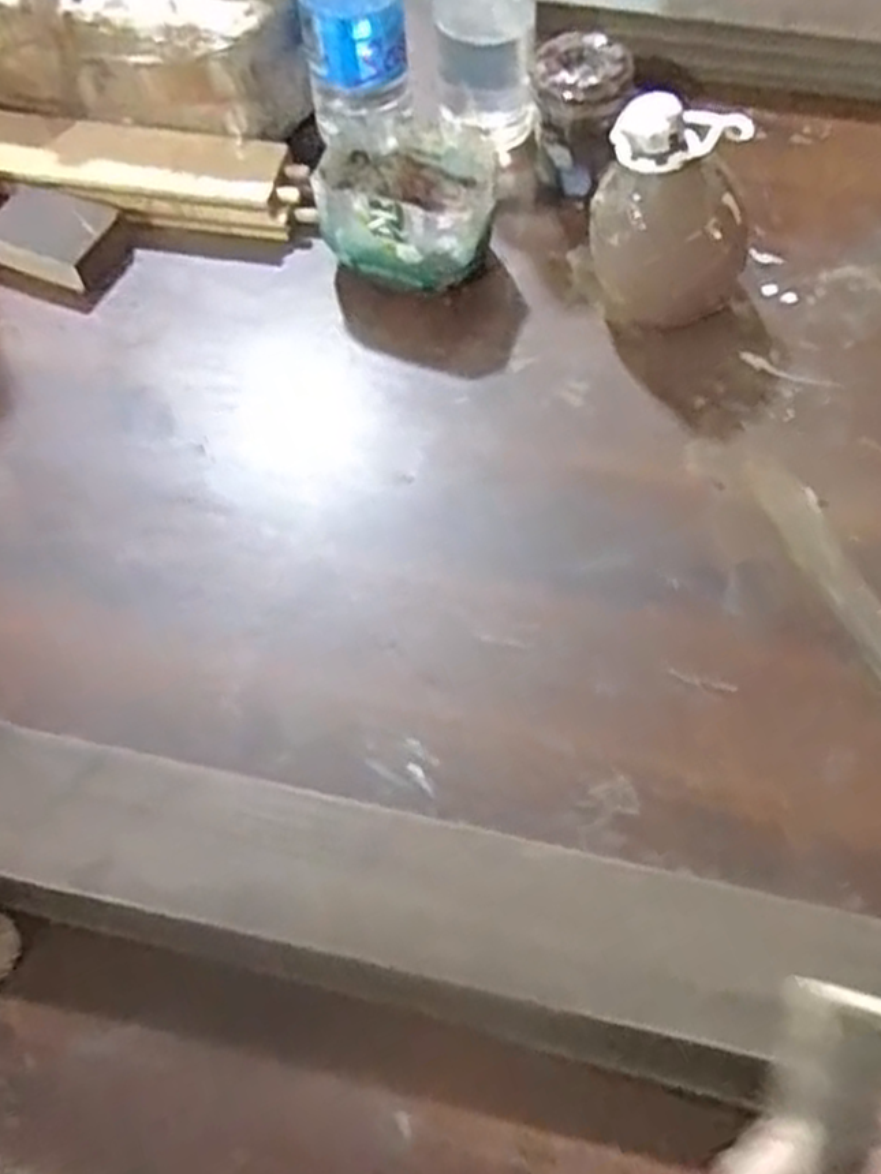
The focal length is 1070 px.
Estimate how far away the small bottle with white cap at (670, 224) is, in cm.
61.2
